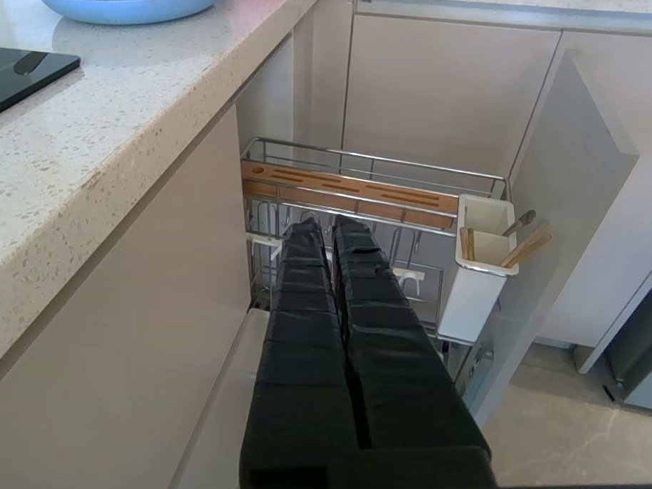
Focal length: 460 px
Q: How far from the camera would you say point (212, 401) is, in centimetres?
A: roughly 59 centimetres
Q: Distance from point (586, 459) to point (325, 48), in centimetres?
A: roughly 95 centimetres
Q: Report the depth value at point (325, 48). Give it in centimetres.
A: roughly 78 centimetres
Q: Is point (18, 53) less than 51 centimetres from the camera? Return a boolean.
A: true
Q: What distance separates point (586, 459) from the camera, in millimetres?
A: roughly 976 millimetres
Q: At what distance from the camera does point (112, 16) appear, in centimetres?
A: roughly 42 centimetres
